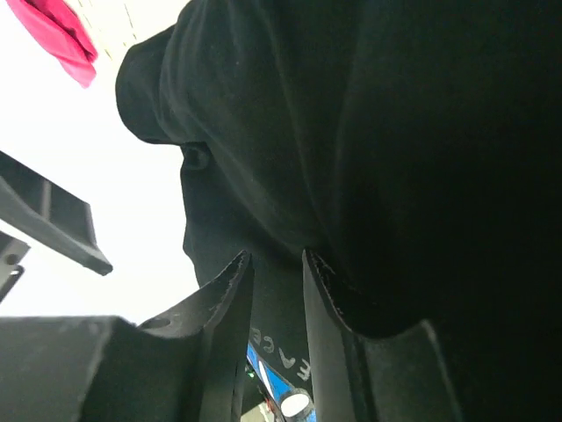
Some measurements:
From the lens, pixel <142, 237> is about 763 millimeters away.
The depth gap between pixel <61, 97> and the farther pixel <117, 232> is 116 millimeters.
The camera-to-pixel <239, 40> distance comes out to 122 millimeters.
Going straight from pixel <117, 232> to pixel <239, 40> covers 707 millimeters.
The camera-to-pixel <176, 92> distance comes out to 164 millimeters.
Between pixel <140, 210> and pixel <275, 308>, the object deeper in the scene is pixel <140, 210>.
